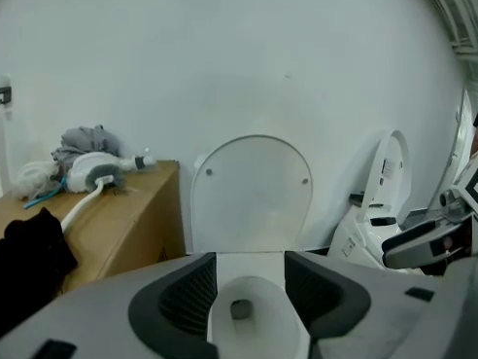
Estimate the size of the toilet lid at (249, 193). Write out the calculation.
Physical span ≈ 35.6 cm
Edges: (191, 193), (311, 193)
Span in pixels = 311 − 191 = 120 px
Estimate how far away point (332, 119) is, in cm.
59.9
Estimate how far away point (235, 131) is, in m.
0.552
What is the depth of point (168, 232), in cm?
46.3
